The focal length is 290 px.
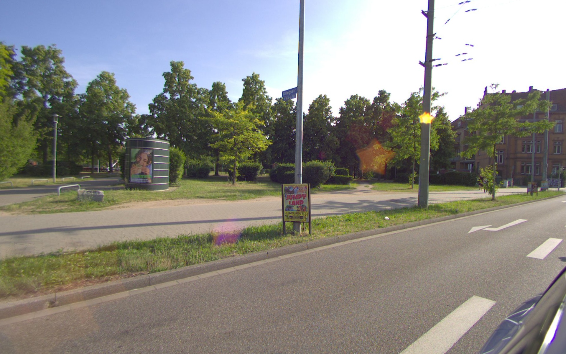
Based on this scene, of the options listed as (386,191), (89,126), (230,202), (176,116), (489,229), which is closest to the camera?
(489,229)

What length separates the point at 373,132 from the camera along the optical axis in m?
42.7

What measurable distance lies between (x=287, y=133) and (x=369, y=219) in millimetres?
30446

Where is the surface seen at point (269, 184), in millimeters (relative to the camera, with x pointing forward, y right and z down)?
(24324, -788, 882)

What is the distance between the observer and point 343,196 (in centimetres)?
1576

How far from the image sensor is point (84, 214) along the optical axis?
25.9 feet

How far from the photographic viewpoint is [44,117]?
33.4 meters

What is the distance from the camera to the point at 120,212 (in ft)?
27.7

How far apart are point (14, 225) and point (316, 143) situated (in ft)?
117

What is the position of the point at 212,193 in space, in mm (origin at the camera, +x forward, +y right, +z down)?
(14020, -3204, 928)

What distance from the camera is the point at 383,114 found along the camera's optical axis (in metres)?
46.3

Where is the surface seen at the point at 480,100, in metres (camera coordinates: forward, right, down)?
(17.96, 12.32, -4.32)

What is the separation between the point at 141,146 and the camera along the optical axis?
1510 cm

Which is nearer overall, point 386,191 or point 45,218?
point 45,218

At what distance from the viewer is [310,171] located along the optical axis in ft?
76.0

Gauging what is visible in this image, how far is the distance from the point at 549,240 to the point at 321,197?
9.00 metres

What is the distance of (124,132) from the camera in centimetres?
4050

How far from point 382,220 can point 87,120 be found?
36.3 metres

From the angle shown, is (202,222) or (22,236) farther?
(202,222)

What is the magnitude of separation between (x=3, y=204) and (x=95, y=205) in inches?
98.7

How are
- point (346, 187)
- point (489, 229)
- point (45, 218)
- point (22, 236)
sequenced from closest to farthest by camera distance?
point (22, 236), point (45, 218), point (489, 229), point (346, 187)

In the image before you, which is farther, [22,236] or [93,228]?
[93,228]

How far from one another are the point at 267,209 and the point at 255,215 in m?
1.36
